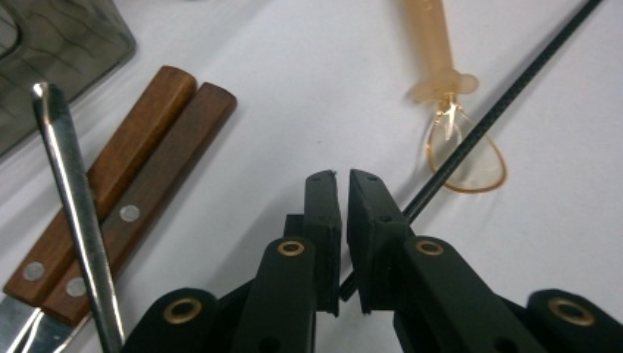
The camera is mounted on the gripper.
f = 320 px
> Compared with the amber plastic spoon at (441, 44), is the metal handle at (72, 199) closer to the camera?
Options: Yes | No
Yes
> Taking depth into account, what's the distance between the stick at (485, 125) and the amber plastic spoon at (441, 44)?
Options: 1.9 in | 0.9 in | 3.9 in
1.9 in
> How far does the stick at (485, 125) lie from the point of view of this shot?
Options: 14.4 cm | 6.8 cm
14.4 cm
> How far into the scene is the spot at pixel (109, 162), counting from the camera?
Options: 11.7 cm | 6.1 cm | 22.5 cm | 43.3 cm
11.7 cm
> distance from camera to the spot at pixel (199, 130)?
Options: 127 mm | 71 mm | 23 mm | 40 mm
127 mm
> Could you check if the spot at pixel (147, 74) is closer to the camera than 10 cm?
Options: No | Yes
No
